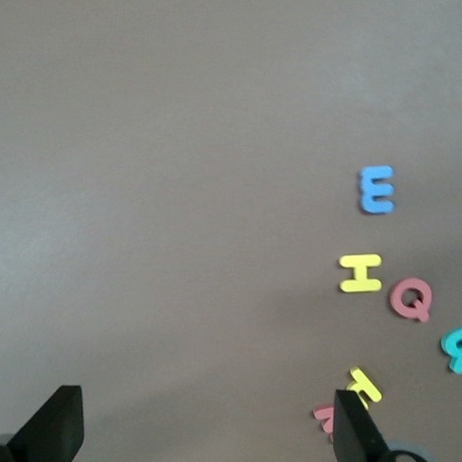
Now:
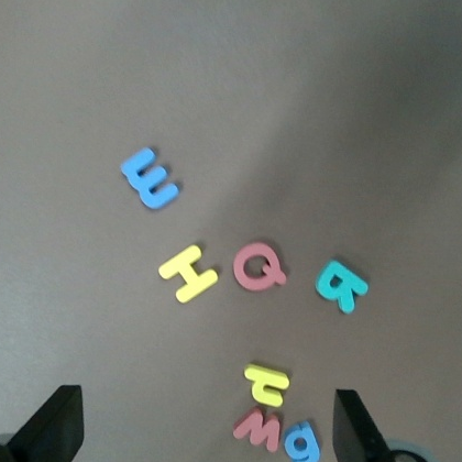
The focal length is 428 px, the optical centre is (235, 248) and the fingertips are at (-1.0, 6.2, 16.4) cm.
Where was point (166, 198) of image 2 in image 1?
[380, 209]
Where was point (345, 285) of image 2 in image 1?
out of view
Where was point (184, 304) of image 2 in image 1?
[342, 292]
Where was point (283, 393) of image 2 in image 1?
[371, 404]
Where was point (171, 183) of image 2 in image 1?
[390, 200]
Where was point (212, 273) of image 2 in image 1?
[378, 283]
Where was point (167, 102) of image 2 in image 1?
[424, 143]
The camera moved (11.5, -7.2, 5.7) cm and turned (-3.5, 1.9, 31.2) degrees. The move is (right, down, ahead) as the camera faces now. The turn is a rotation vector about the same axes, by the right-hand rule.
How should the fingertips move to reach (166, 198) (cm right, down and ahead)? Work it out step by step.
Same point in image 1: (380, 209)
Lens distortion: small
With the camera's turn undone = (380, 209) rotated by (3.5, -1.9, -31.2) degrees = (319, 118)
Disparity in x = 319 - 166 = 153 px
Pixels from centre = 319 - 235 = 84 px
Depth = (focal length * move right - pixels from centre * move ahead) / disparity = (428 * 11.5 - 84 * 5.7) / 153 = (4922 - 478.8) / 153 = 4443.2 / 153 = 29.0 cm
Right of the camera = (x - centre x) * depth / focal length = (166 - 235) * 29.0 / 428 = -4.7 cm
Down from the camera = (y - centre y) * depth / focal length = (198 - 248) * 29.0 / 428 = -3.4 cm
Offset = (right, down, depth) - fingertips = (-4.7, -3.4, 29.0) - (-1.0, 6.2, 16.4) = (-3.7, -9.6, 12.6) cm
Between the fingers? no
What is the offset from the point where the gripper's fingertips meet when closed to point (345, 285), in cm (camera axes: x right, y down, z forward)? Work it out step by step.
Same point in image 1: out of view, so can't triangulate
Depth by eye: about 30.4 cm
Right of the camera = (x - centre x) * depth / focal length = (345 - 235) * 30.4 / 428 = 7.8 cm
Down from the camera = (y - centre y) * depth / focal length = (285 - 248) * 30.4 / 428 = 2.6 cm
Offset = (right, down, depth) - fingertips = (7.8, 2.6, 30.4) - (-1.0, 6.2, 16.4) = (8.8, -3.6, 14.0) cm
Between the fingers? no
